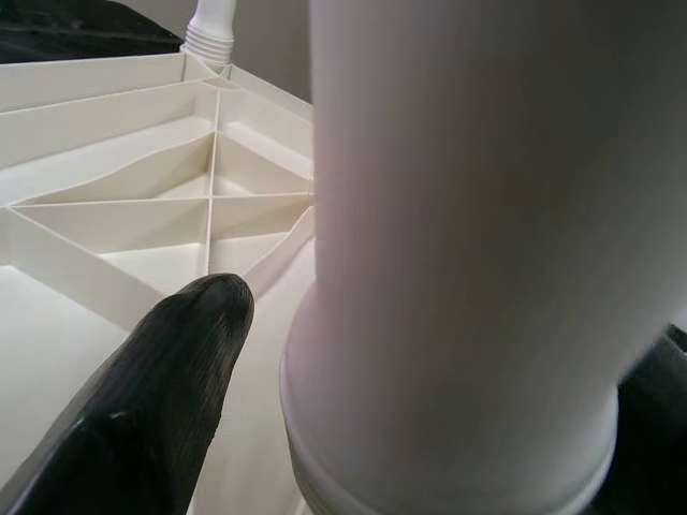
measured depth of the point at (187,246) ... 9.3 in.
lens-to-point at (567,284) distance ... 2.0 in.
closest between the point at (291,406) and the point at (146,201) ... The point at (291,406).
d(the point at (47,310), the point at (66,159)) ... 4.6 in.
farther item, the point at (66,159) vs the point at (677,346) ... The point at (66,159).
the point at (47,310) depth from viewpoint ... 6.9 in.
